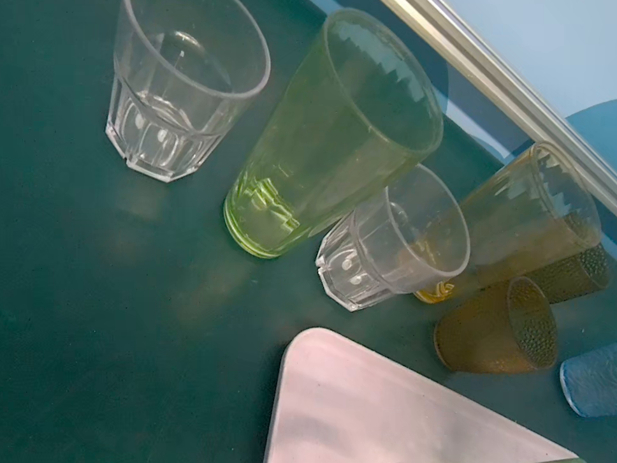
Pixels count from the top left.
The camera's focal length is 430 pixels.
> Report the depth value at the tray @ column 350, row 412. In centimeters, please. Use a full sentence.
In camera coordinates, the tray @ column 350, row 412 has a depth of 30 centimeters.
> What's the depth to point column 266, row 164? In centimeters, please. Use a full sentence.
The distance between the lens and point column 266, row 164 is 25 centimeters.
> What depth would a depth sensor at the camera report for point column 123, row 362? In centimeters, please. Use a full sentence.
The distance from the camera to point column 123, row 362 comes out to 22 centimeters.
